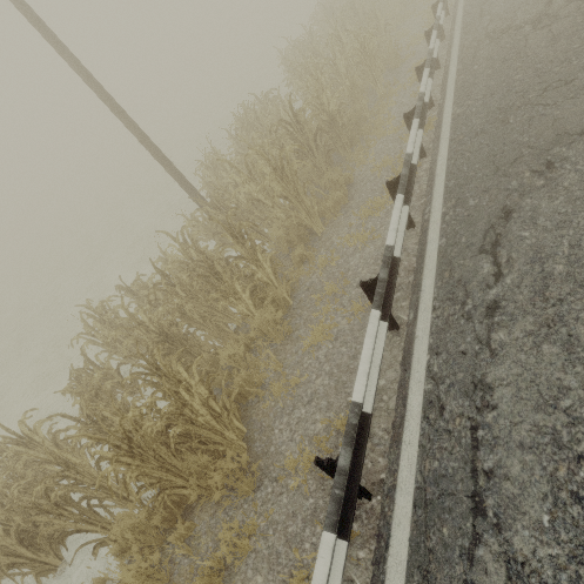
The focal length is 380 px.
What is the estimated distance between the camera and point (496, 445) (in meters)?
3.14

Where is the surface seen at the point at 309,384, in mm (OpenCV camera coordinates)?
(235, 1258, 4998)

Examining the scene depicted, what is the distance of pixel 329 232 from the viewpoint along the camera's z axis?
7380 millimetres

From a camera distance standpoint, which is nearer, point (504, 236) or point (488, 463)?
point (488, 463)

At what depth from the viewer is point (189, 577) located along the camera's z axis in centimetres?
402

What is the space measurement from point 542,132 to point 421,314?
3383 millimetres

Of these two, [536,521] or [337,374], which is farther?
[337,374]

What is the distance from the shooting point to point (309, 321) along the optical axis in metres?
5.89

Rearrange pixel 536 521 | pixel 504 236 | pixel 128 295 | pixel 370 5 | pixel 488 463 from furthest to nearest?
pixel 370 5 → pixel 128 295 → pixel 504 236 → pixel 488 463 → pixel 536 521

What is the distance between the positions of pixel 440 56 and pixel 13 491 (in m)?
13.4

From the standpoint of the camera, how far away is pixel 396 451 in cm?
363

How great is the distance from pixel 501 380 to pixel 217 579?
3.38 m

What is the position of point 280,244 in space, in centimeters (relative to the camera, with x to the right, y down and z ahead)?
(-24, -92, 760)

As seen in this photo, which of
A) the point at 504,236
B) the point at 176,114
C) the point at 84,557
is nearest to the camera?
the point at 504,236

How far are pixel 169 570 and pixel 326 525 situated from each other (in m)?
2.79

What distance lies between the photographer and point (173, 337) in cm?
662

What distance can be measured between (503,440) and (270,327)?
3.47 meters

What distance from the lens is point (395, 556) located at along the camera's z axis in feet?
9.88

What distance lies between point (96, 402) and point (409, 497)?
202 inches

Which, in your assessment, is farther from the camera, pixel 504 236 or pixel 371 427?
pixel 504 236

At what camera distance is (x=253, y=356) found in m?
5.84

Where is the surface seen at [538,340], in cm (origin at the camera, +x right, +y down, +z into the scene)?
(232, 46, 355)
